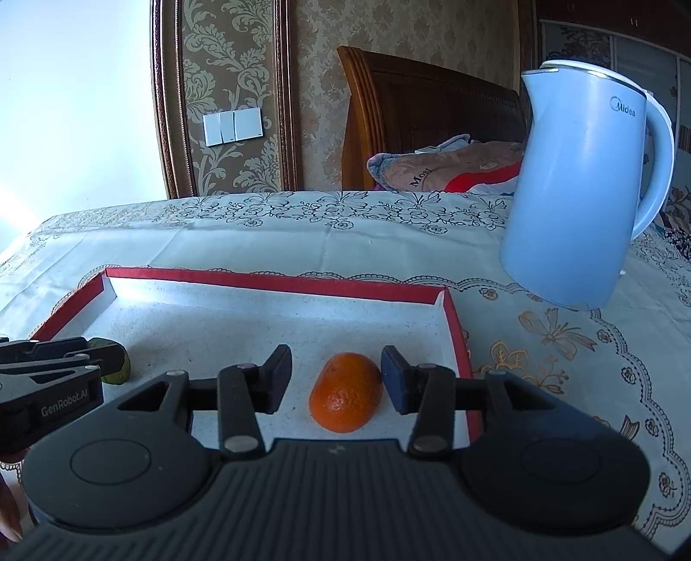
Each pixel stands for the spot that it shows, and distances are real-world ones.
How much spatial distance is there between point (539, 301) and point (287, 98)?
0.891 meters

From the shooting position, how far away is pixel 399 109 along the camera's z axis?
1.091 metres

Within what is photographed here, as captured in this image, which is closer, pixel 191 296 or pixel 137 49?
pixel 191 296

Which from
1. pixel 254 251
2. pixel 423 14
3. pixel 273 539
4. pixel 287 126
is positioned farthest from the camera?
pixel 423 14

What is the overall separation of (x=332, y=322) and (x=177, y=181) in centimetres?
71.4

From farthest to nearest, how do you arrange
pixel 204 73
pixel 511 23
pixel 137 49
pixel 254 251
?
pixel 511 23
pixel 204 73
pixel 137 49
pixel 254 251

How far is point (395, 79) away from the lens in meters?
1.060

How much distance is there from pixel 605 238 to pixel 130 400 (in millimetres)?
347

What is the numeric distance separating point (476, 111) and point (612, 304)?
1.613 meters

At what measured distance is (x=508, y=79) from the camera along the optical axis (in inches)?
72.58

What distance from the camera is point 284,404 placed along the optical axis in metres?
0.182

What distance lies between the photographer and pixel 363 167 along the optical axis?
42.63 inches

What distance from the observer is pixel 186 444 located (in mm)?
52

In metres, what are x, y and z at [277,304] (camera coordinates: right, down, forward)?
(-0.046, 0.025, 0.248)

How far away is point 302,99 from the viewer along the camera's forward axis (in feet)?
3.111

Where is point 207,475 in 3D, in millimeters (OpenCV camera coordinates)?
(-23, 36, 46)

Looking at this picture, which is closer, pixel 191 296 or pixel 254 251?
pixel 191 296

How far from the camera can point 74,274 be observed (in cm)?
31.6

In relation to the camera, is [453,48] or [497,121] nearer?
[453,48]

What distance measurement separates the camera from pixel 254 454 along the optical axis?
54mm

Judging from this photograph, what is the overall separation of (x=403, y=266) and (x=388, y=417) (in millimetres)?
178

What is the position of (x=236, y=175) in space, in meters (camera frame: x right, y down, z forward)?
(-0.288, -0.281, 0.872)
